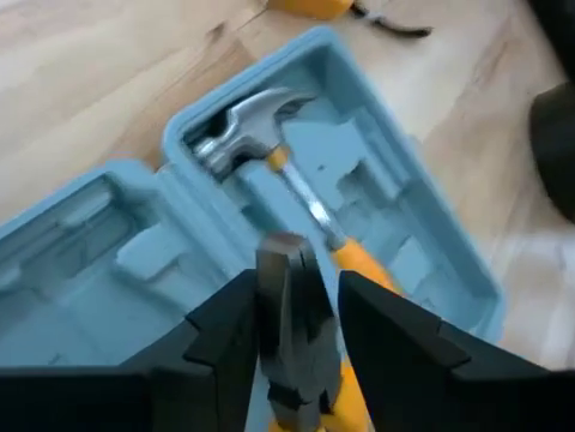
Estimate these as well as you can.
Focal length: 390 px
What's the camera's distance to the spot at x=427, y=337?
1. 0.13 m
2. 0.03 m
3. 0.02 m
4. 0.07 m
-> 4
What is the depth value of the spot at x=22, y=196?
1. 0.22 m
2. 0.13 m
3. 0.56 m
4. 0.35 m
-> 2
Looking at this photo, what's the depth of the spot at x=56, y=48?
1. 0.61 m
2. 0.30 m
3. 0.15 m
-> 3
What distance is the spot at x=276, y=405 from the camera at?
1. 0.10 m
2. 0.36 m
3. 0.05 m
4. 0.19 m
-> 1
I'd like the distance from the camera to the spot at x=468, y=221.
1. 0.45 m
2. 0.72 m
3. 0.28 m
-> 3
